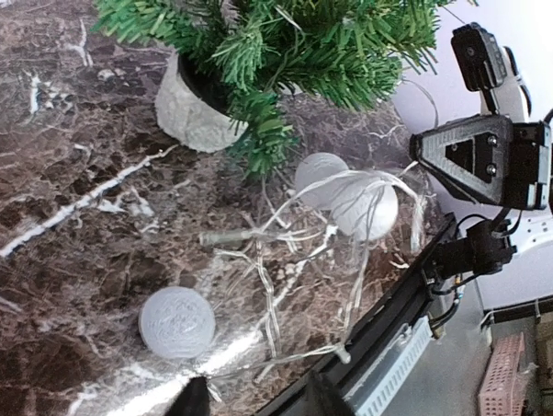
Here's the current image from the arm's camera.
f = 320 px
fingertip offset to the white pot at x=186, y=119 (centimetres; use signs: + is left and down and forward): (5, -7, 18)
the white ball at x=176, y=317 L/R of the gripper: left
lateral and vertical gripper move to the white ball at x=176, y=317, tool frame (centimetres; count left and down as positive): (6, 6)
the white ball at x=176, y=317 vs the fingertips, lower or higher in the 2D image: higher
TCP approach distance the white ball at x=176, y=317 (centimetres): 10
